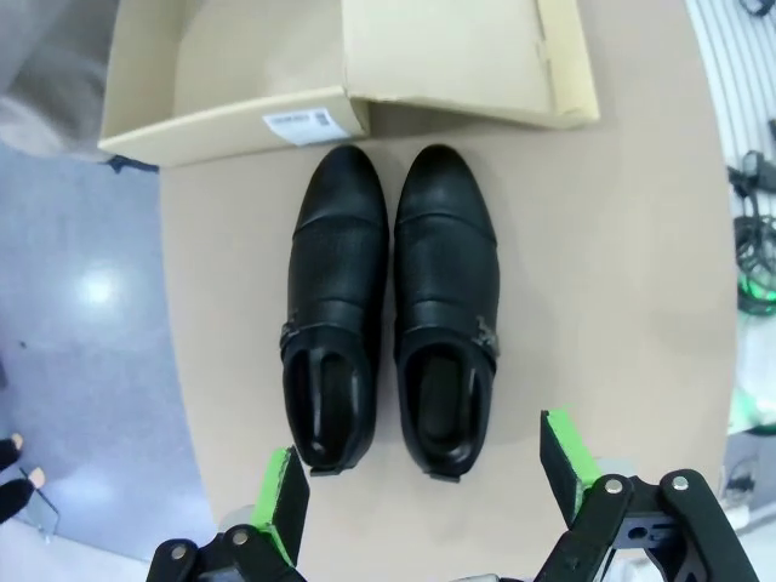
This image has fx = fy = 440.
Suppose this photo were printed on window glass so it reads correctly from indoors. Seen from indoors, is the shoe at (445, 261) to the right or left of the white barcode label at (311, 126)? right
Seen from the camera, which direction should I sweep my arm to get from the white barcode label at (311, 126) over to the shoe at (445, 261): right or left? right
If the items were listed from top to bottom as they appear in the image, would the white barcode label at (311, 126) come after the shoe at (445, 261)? no
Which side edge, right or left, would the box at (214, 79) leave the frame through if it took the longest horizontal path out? right
